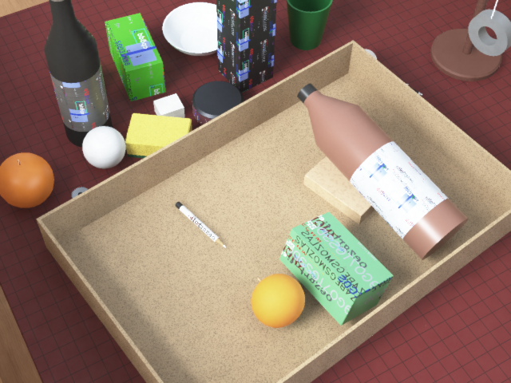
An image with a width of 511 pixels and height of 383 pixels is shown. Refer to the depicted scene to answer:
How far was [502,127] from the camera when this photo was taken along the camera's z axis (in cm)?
135.2

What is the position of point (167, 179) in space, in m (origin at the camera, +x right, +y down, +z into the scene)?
(-0.139, -0.018, 1.271)

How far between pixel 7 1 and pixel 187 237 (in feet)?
6.327

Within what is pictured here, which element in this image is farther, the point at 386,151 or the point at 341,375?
the point at 386,151

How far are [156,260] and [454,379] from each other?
17.73 inches

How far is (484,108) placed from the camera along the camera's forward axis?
1376 mm

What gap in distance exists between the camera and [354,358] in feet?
3.611

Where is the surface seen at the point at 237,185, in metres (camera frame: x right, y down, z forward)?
(-0.028, -0.009, 1.267)

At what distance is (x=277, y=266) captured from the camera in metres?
1.181

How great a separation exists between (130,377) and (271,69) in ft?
1.928

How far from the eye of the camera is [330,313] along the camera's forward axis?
1.113 meters

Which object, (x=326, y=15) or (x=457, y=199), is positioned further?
(x=326, y=15)

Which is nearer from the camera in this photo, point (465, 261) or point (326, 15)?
point (465, 261)

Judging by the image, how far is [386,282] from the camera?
110.5 centimetres

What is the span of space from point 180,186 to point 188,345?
271mm

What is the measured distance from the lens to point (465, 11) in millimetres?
1520

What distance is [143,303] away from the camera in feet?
3.745

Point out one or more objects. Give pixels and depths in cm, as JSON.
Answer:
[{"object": "box", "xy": [136, 57], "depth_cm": 133.2}, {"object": "pen", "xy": [199, 223], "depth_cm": 121.2}]
